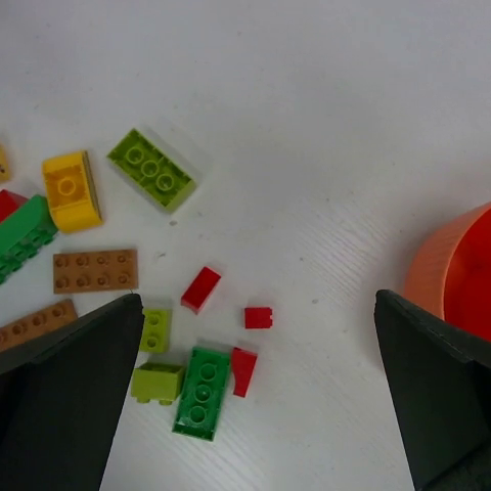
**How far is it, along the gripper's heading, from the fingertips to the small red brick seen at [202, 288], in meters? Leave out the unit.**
0.093

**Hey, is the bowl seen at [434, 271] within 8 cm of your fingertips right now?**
No

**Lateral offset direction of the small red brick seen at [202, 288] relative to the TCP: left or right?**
left

